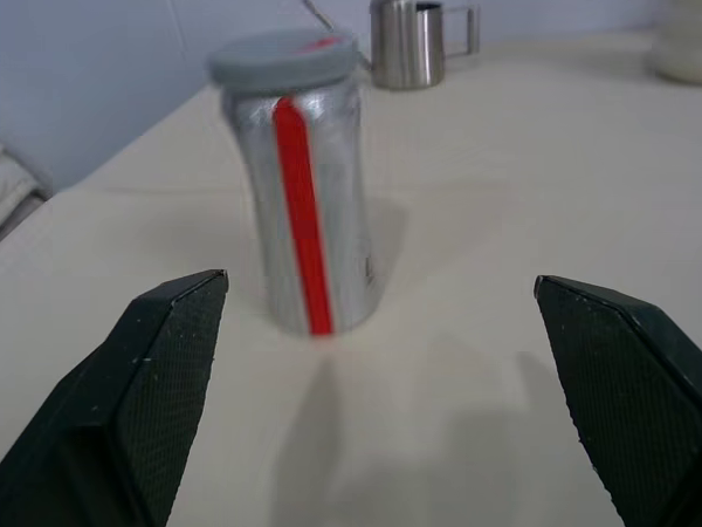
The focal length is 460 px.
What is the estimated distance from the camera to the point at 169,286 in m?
0.09

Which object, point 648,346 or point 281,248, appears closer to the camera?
point 648,346

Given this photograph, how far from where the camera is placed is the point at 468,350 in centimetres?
17.1

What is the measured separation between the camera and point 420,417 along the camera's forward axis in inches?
5.91

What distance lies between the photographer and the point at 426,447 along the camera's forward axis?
141mm

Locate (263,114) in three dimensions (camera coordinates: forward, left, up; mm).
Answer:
(151, 29, 49)

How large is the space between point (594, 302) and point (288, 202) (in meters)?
0.11

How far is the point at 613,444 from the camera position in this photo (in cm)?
7.4

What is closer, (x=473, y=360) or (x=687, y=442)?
(x=687, y=442)

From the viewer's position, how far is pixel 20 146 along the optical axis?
0.80 m

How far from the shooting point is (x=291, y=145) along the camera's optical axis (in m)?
0.15

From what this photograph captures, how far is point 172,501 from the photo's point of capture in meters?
0.07

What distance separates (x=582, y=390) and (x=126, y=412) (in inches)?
2.96

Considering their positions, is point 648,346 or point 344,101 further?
point 344,101

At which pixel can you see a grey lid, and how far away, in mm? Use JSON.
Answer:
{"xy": [283, 56], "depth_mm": 146}

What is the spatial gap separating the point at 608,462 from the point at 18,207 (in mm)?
884

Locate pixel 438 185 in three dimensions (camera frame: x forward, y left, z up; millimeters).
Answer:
(289, -55, 49)

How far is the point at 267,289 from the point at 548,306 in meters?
0.13
